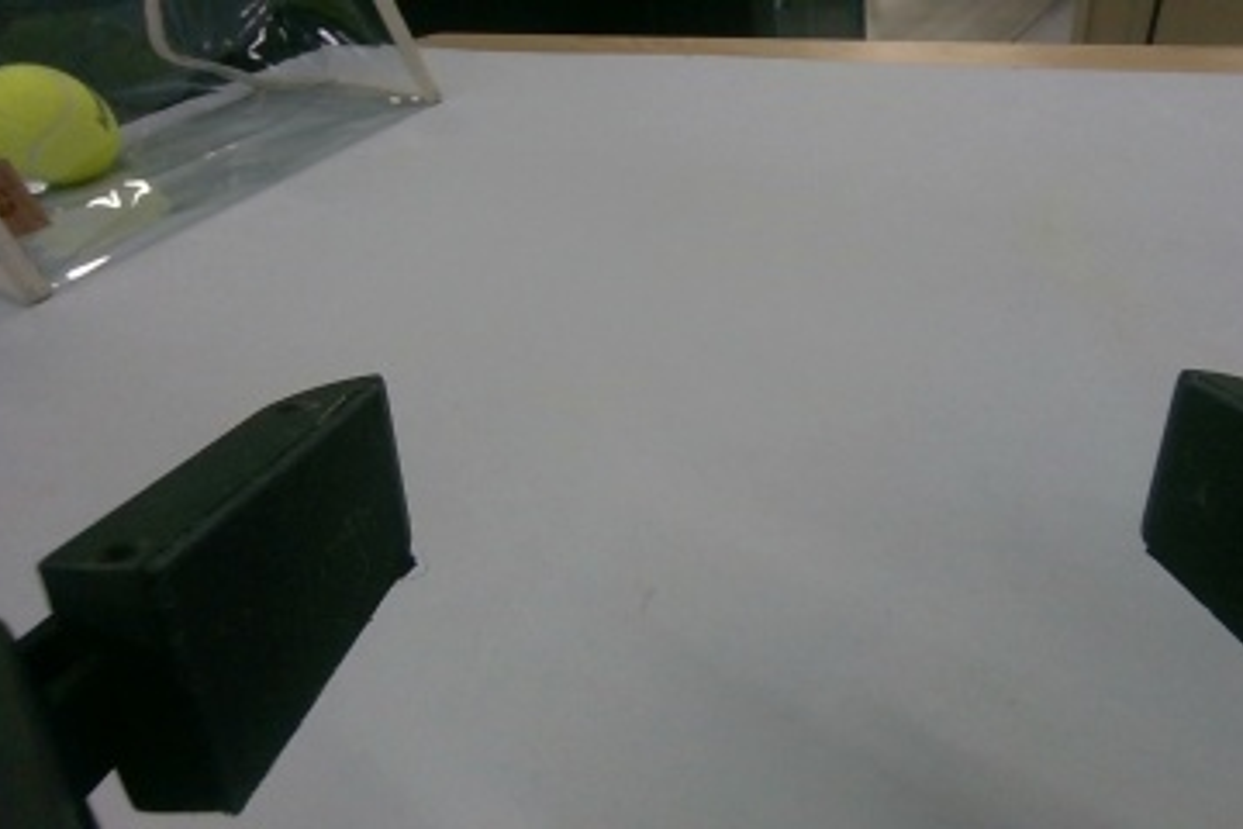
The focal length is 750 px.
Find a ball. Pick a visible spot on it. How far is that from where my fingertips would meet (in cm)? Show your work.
Where the fingertips would meet: pixel (779, 472), depth ≈ 11.2 cm
Ball: pixel (46, 119), depth ≈ 44.6 cm
Ahead = object depth - fingertip depth = 44.6 - 11.2 = 33.4 cm
Right of the fingertips ≈ -41.1 cm
Down from the fingertips ≈ -18.6 cm
Straight-line distance = sqrt(ahead^2 + right^2 + down^2) = sqrt(33.4^2 + (-41.1)^2 + (-18.6)^2) = 56.1 cm
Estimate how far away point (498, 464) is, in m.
0.21
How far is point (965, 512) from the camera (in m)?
0.17
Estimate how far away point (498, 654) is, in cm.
16.6
